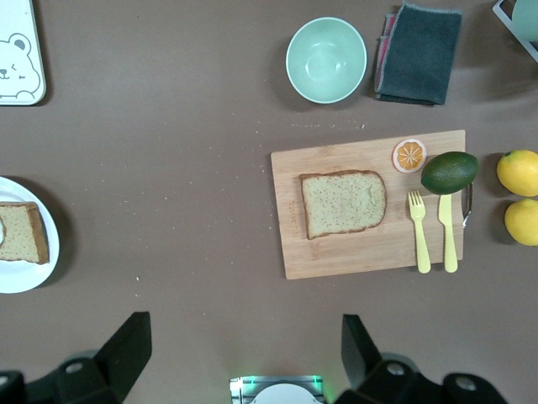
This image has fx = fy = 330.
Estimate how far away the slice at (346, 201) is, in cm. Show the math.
Physical span ≈ 13.9 cm
Opposite edges: (305, 207), (385, 196)
Span in pixels = √((385 − 305)² + (207 − 196)²) = 81 px
Distance = focal length × physical span ÷ span in pixels = 330 × 13.9 ÷ 81 = 56.6 cm
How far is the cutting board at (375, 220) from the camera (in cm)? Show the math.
Physical span ≈ 23.6 cm
Opposite edges: (367, 141), (381, 269)
Span in pixels = √((381 − 367)² + (269 − 141)²) = 129 px
Distance = focal length × physical span ÷ span in pixels = 330 × 23.6 ÷ 129 = 60.4 cm
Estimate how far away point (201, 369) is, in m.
0.68
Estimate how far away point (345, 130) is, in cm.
55.7
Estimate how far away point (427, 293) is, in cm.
62.8
